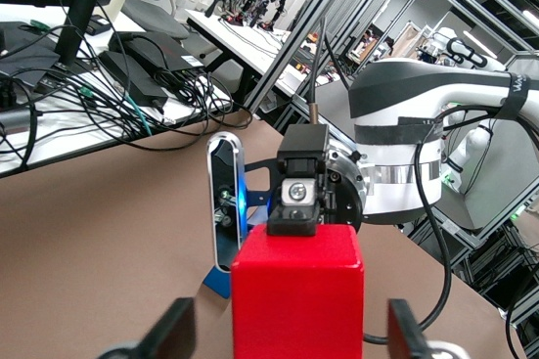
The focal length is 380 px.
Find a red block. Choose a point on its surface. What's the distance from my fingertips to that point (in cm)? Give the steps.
Where the fingertips would meet: pixel (292, 310), depth ~ 16.4 cm
Red block: pixel (296, 285), depth ~ 19.4 cm
Forward = object depth - fingertip depth = 19.4 - 16.4 = 3.0 cm
Right of the fingertips ~ 0.0 cm
Down from the fingertips ~ -0.2 cm
Distance = sqrt(forward**2 + right**2 + down**2) = sqrt(3.0**2 + 0.0**2 + (-0.2)**2) = 3.0 cm
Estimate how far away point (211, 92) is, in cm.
119.8
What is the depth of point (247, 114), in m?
1.30
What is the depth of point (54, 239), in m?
0.51
